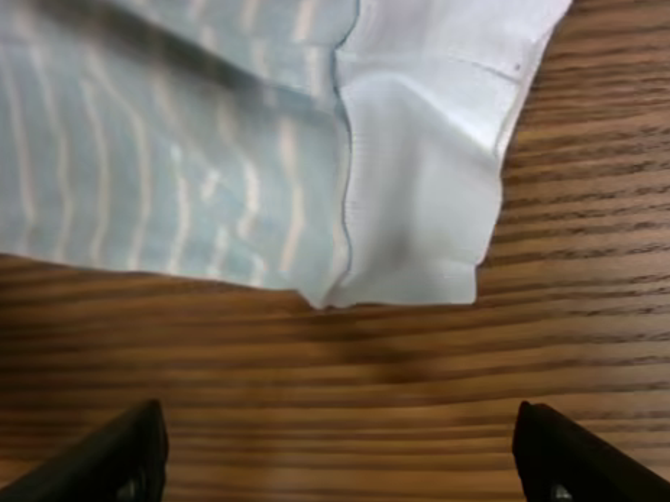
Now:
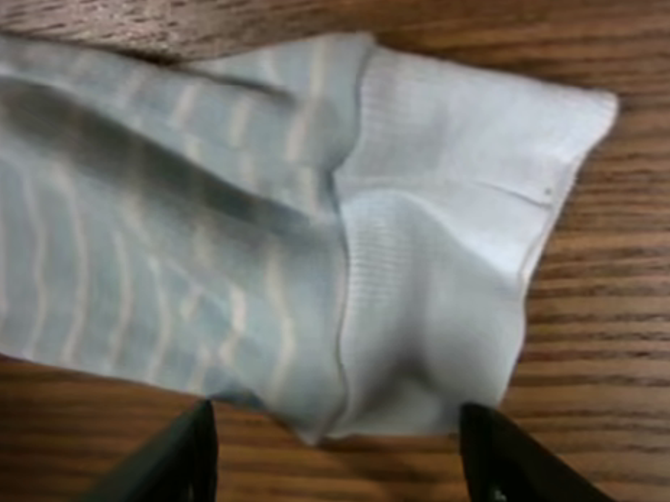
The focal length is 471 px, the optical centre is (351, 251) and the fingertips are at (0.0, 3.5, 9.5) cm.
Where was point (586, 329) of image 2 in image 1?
[533, 211]
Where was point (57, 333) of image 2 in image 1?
[83, 235]
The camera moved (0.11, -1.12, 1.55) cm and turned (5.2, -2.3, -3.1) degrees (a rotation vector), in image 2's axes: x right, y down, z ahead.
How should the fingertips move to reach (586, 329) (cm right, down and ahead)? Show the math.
In image 1: (533, 211)
Lens distortion: small
Without the rotation = (533, 211) rotated by (-5.2, 2.3, 3.1) degrees = (555, 264)
Shift in y = 264 - 329 = -65 px
Pixels from centre = 264 - 251 = 13 px
Depth = (focal length * move down - pixels from centre * move ahead) / shift = (471 * (-1.12) - 13 * 1.55) / (-65) = (-527.52 - 20.15) / (-65) = -547.67 / (-65) = 8.4 cm
Right of the camera = (x - centre x) * depth / focal length = (586 - 351) * 8.4 / 471 = 4.2 cm
Down from the camera = (y - centre y) * depth / focal length = (329 - 251) * 8.4 / 471 = 1.4 cm
From the fingertips = (right, down, depth) - fingertips = (4.2, 1.4, 8.4) - (0.0, 3.5, 9.5) = (4.2, -2.1, -1.1) cm
Would closing now pinch that exact spot? no
